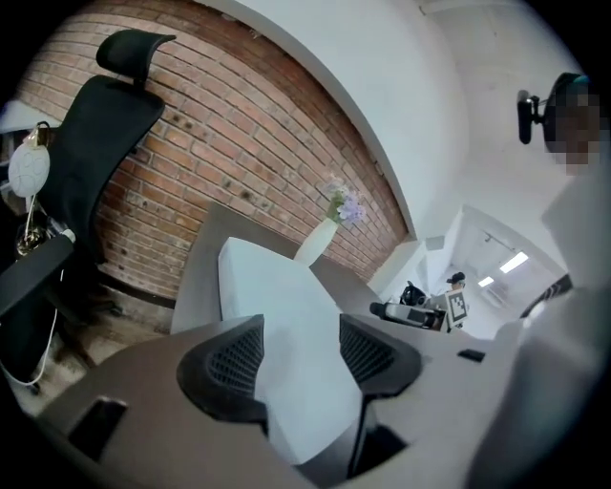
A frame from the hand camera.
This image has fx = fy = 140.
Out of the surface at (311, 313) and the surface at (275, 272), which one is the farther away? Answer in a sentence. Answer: Comparing the surface at (275, 272) and the surface at (311, 313), the more distant object is the surface at (275, 272).
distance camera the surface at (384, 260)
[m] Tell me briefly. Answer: The depth of the surface at (384, 260) is 1.472 metres.
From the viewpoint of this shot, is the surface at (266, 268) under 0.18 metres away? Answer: no
